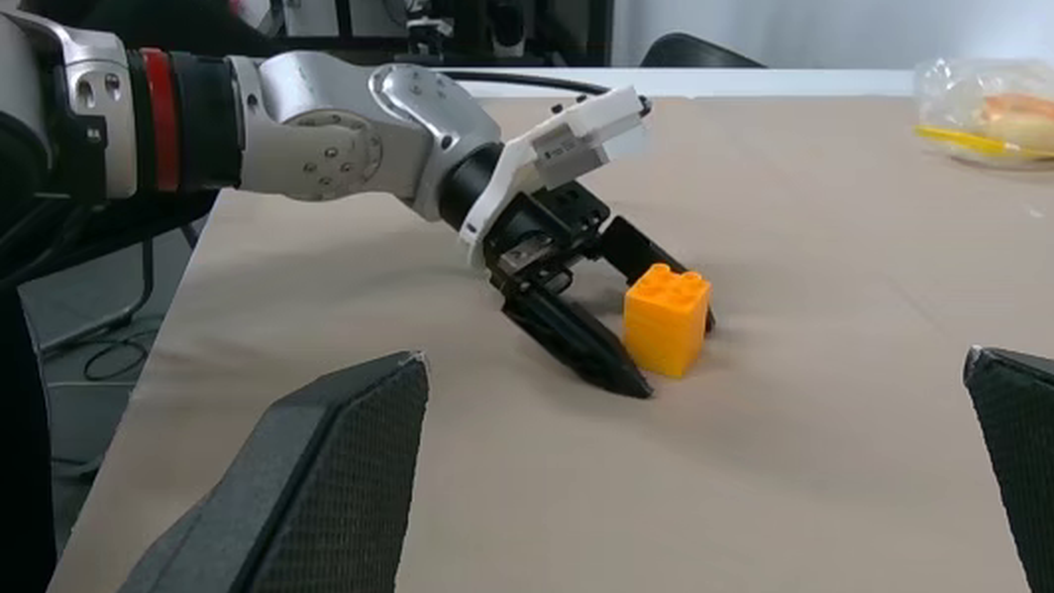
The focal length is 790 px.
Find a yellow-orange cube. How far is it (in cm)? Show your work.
Position in the image: (666, 304)
Edges: (652, 370), (676, 273)
Apparent size = √((676 - 652)² + (370 - 273)²) = 100 px
Physical size ≈ 4.5 cm
Distance = focal length · physical size / apparent size = 790 · 4.5 / 100 = 35.5 cm
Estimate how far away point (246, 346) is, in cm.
35.2
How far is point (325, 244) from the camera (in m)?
0.439
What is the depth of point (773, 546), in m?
0.271
